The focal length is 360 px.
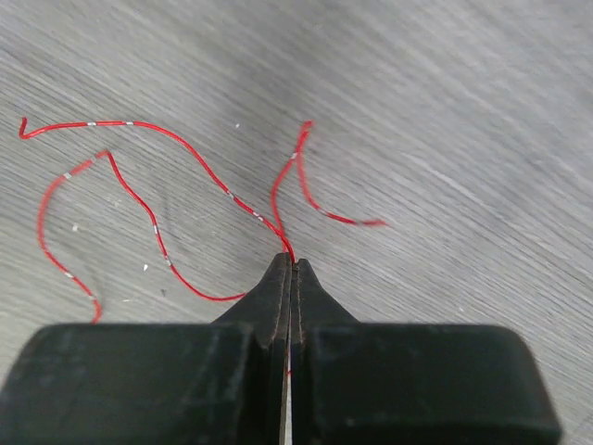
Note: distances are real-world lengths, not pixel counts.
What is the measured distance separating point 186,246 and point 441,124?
4.98 inches

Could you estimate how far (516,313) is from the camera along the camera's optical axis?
0.636ft

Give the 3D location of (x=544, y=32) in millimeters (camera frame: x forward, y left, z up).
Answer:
(151, -103, 79)

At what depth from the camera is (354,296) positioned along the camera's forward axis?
182 millimetres

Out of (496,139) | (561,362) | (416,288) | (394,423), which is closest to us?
(394,423)

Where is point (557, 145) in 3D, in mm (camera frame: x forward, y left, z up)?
(166, -120, 36)

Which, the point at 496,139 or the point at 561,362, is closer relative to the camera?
the point at 496,139

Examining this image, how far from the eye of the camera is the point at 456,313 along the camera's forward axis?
0.625ft

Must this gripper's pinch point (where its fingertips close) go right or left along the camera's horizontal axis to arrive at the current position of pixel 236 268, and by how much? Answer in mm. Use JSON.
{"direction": "left", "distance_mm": 26}

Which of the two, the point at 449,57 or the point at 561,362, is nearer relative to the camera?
the point at 449,57

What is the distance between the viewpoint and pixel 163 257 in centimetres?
16.7

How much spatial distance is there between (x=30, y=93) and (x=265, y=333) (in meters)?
0.141

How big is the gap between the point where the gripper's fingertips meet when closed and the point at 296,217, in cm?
2.7

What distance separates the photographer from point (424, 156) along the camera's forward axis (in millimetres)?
163

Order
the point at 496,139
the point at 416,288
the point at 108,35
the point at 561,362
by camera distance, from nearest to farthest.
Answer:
the point at 108,35, the point at 496,139, the point at 416,288, the point at 561,362

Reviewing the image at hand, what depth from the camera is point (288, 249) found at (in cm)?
17.0

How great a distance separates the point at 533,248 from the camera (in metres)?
0.182

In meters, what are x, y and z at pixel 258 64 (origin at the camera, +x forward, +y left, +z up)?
(0.145, 0.016, 0.063)

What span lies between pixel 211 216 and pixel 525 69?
5.94 inches

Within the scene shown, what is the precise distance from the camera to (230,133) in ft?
0.501

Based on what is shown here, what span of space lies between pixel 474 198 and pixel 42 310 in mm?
212

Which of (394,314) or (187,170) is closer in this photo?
(187,170)

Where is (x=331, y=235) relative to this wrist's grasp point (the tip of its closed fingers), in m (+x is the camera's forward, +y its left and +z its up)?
(0.022, -0.018, 0.011)

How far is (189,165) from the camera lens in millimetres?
156

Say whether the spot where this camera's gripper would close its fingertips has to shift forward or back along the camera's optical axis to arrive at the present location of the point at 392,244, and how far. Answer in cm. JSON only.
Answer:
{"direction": "forward", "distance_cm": 2.5}

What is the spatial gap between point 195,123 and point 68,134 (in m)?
0.052

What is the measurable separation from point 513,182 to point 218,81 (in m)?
0.142
